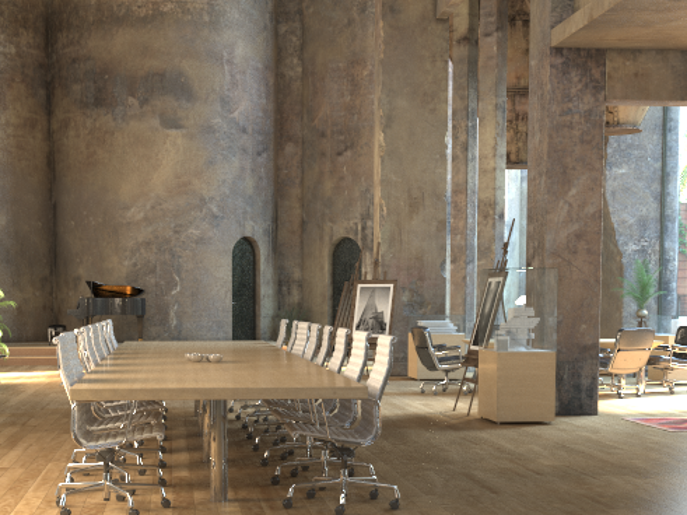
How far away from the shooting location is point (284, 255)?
2826 centimetres

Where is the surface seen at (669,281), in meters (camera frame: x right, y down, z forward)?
(8.02, 0.65, 30.87)

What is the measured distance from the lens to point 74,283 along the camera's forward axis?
26.5 m

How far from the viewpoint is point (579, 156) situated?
43.6ft

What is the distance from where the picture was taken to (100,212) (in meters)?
26.2

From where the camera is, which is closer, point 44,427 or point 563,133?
point 44,427

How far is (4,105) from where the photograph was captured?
26188 mm

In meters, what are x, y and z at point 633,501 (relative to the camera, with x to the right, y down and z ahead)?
(1.77, 1.49, 7.49)

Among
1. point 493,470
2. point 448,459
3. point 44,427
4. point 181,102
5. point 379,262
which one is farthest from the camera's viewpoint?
point 181,102

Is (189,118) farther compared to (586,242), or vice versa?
(189,118)

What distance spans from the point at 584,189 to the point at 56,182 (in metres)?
16.5

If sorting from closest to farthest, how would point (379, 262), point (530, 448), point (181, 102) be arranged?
1. point (530, 448)
2. point (379, 262)
3. point (181, 102)

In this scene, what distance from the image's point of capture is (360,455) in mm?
9669

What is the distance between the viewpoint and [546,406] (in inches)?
481

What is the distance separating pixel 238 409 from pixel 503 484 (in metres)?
6.07

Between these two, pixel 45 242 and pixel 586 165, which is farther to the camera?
pixel 45 242

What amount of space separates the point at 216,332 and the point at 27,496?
18732 millimetres

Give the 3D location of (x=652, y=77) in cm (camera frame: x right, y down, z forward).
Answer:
(324, -186, 1342)

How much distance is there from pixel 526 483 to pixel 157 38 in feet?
64.1

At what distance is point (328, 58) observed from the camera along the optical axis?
27.6 metres

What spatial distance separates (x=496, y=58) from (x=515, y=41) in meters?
2.53

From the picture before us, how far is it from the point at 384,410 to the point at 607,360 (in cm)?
365

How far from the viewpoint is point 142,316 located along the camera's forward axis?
24763 mm
